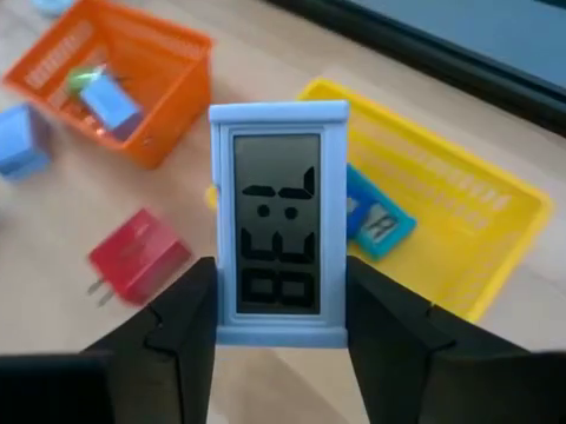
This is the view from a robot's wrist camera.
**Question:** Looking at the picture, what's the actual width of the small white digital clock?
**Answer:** 3.2 cm

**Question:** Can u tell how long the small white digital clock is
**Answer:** 6.0 cm

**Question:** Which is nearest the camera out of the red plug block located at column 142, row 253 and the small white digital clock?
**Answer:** the small white digital clock

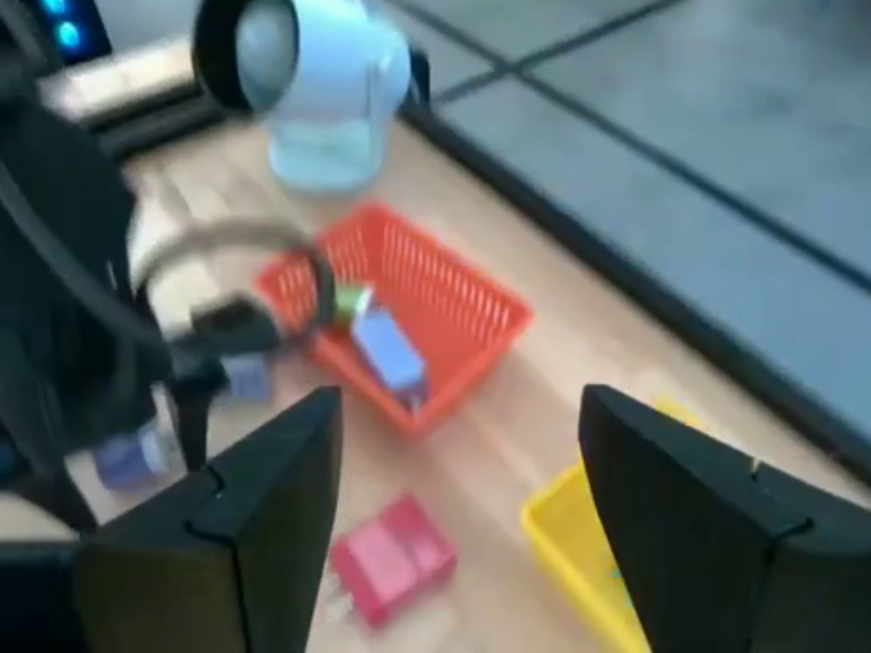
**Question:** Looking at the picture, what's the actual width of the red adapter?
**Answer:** 5.6 cm

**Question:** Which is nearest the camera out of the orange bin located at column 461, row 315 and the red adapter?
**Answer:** the red adapter

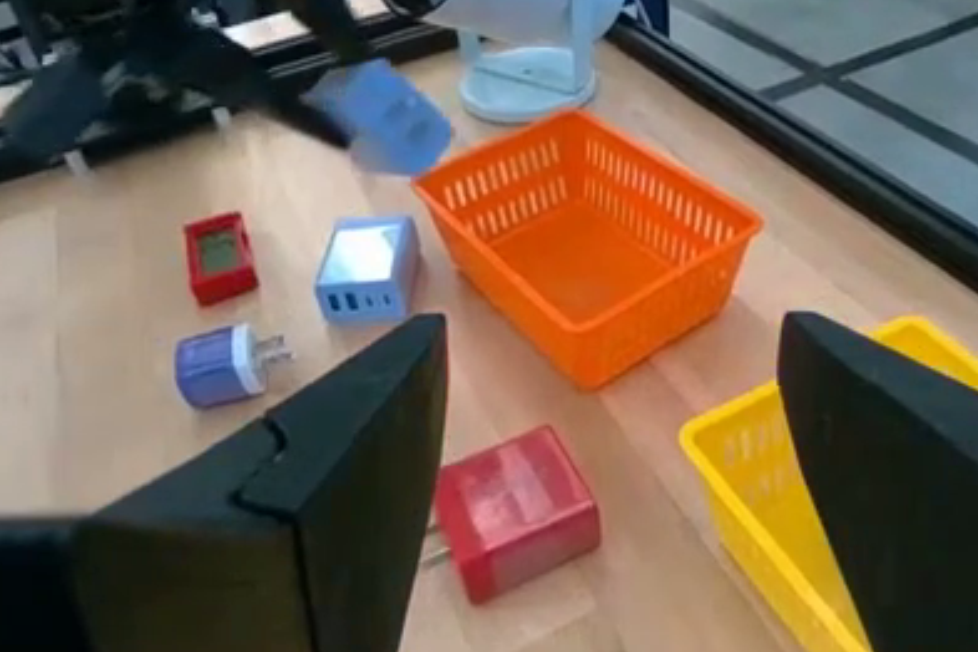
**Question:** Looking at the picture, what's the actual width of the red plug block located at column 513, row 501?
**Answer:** 5.4 cm

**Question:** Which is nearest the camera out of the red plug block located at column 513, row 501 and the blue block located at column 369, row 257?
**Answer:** the red plug block

